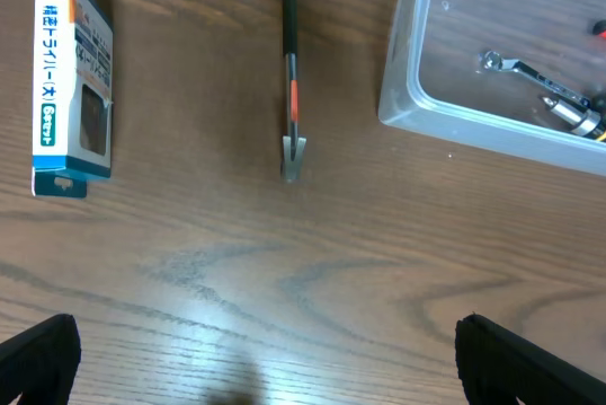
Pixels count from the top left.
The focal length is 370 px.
**Relative to the gripper, how far over to the left or right is the blue-and-white box at (x=72, y=26)? (in inches)**
Left: 5in

**Relative to the gripper, how far over to the left or right is the silver wrench at (x=496, y=62)? (in inches)**
Right: 8in

**need the TCP aimed at the silver wrench at (x=496, y=62), camera frame up or down?**
Up

**How far forward along the gripper's pointing direction does the blue-and-white box at (x=72, y=26) sit relative to the gripper's fingertips? (in inches)**
8in

**by how far is the blue-and-white box at (x=72, y=26) above or below the gripper axis in the wrist cam image
(in inches)**
Up: 3in

**How far in front of the tool tip does the silver wrench at (x=496, y=62) sit along the gripper's pointing direction, ignoring sideways offset? (in inches)**
11in

